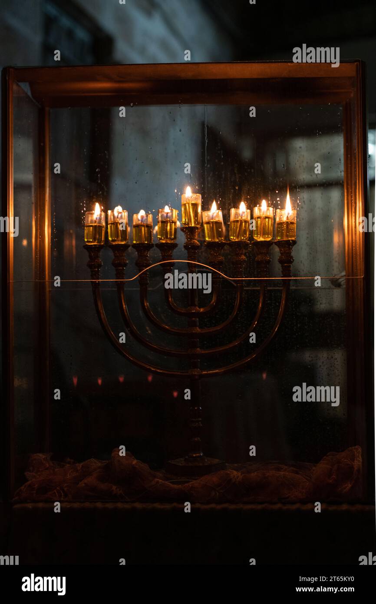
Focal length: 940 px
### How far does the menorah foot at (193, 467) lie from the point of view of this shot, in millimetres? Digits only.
1220

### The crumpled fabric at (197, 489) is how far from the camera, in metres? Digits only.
1.154

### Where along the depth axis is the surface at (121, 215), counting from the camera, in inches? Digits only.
48.7

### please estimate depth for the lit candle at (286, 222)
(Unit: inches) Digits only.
48.5

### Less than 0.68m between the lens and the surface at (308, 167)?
No

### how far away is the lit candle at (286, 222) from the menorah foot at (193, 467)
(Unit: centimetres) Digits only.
34.1

